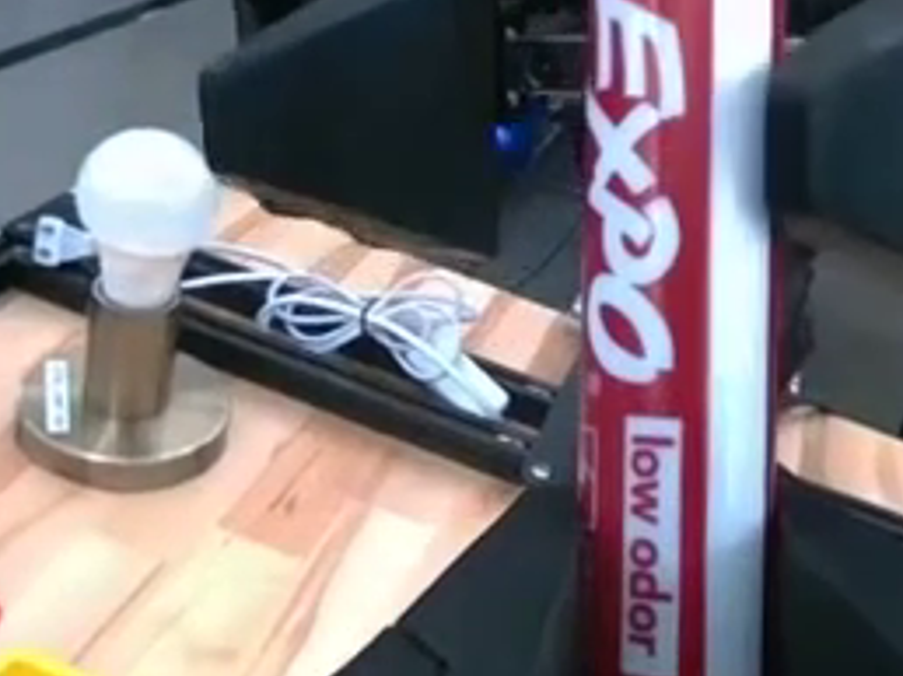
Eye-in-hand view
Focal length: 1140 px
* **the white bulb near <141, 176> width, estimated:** 5.5 centimeters
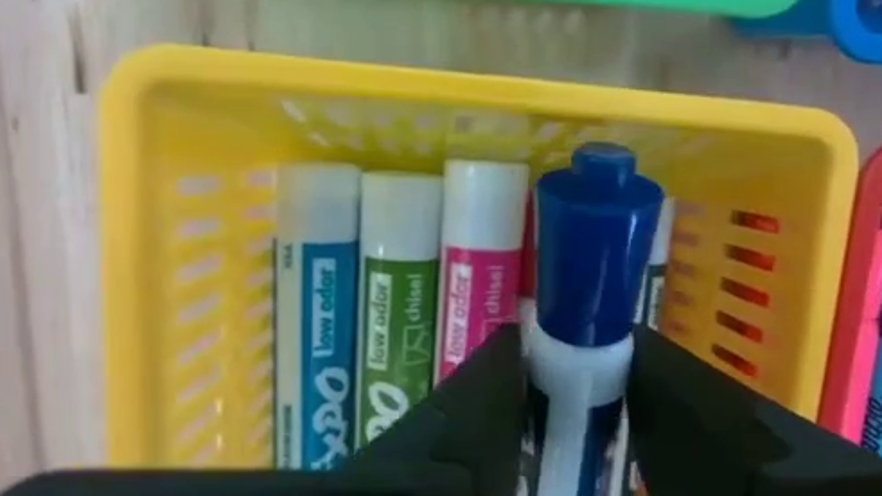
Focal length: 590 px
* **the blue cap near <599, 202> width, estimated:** 1.5 centimeters
